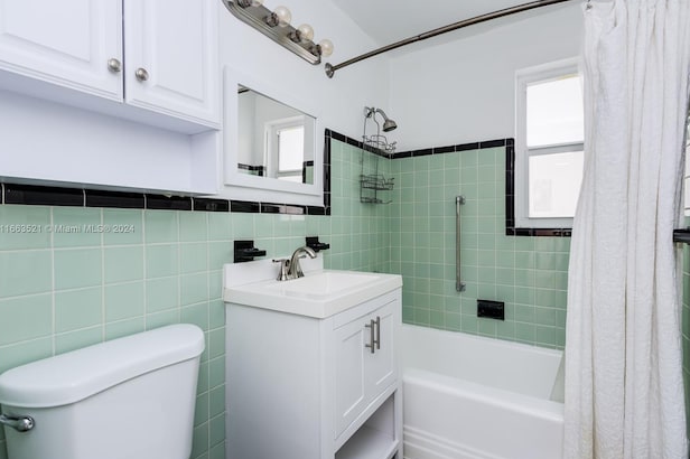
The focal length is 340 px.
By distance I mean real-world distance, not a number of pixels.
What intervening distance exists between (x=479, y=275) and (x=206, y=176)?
195 cm

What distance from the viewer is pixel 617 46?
1.29m

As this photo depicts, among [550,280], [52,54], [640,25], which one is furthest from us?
[550,280]

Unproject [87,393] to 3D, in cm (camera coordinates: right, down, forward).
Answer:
(-60, 38, 80)

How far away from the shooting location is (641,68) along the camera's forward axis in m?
1.25

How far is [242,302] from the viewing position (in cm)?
132

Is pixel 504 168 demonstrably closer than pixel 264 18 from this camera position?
No

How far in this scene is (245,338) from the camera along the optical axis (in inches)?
52.0

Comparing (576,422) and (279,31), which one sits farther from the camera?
(279,31)

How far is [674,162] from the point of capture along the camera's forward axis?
119 cm

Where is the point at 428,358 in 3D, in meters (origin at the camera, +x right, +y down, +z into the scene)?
(0.61, 0.94, 2.42)

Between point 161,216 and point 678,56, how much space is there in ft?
6.38

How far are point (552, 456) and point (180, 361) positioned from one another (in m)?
1.56

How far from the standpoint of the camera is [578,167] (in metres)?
2.16

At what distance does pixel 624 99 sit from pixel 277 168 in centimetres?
147

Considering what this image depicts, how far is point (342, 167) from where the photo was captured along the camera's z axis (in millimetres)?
2135

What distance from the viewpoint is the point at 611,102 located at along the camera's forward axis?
4.24 ft

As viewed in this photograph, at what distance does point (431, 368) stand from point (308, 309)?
5.42ft

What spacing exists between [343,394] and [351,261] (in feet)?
3.52

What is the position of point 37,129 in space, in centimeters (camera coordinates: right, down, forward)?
(-80, -26, 88)

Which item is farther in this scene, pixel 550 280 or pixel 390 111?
pixel 390 111

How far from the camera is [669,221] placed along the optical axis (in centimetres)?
119

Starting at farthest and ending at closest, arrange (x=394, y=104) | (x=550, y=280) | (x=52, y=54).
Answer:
(x=394, y=104) > (x=550, y=280) > (x=52, y=54)
